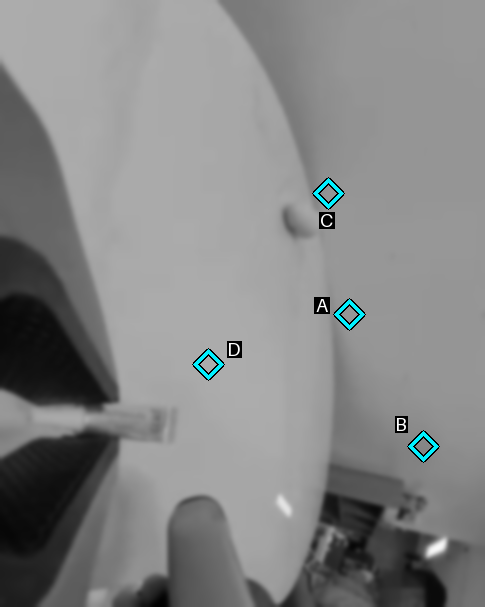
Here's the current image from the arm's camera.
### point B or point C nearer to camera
Point C.

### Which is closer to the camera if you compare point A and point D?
Point D.

